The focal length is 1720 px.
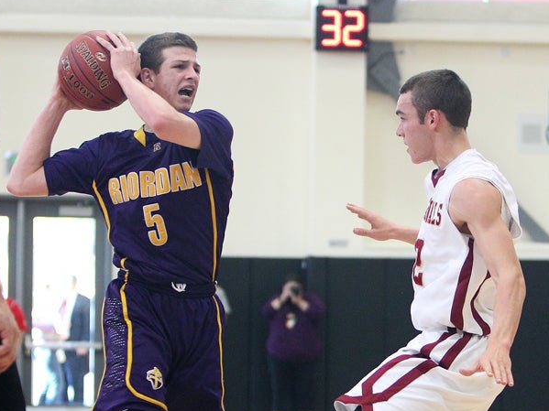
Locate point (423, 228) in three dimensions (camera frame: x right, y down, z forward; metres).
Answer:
(0.56, 0.09, 6.48)

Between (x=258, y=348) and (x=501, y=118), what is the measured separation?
3.75m

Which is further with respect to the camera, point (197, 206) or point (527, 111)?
point (527, 111)

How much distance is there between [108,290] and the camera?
6607 mm

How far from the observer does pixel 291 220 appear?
63.3 ft

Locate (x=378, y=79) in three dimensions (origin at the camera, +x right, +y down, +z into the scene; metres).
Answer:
(1.16, -1.40, 19.08)

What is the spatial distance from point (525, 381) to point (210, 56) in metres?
5.01

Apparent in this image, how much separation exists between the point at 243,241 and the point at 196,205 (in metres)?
12.6

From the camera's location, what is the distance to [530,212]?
63.2 ft

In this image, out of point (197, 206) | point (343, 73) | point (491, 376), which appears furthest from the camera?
point (343, 73)

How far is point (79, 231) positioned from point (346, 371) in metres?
3.43

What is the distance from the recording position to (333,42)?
738 inches

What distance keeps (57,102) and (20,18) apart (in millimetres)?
12183

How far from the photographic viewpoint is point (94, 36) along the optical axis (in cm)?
702

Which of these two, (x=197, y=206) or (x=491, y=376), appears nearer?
(x=491, y=376)

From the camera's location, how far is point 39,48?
19083 mm

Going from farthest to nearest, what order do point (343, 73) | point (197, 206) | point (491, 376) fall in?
point (343, 73)
point (197, 206)
point (491, 376)

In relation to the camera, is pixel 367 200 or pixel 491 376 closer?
pixel 491 376

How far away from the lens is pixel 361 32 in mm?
18718

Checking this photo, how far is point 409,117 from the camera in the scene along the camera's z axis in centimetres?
666

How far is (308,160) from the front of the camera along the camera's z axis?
761 inches

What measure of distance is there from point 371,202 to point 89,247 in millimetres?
3216

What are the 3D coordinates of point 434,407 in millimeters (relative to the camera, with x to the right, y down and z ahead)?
(553, 699, 5944)
